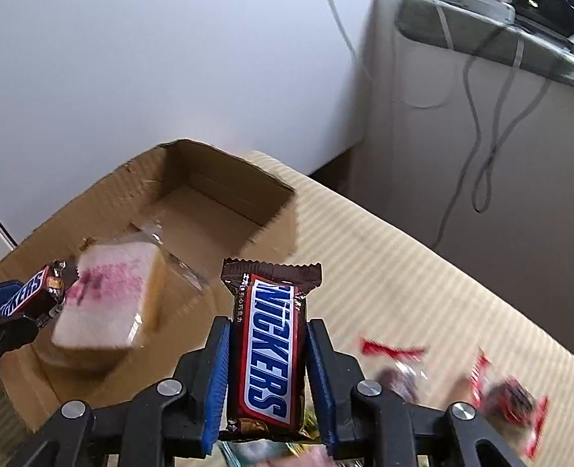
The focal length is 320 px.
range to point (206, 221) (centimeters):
30.2
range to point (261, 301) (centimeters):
11.2
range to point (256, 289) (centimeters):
11.6
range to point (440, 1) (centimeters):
36.7
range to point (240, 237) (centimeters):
28.8
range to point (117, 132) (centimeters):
27.2
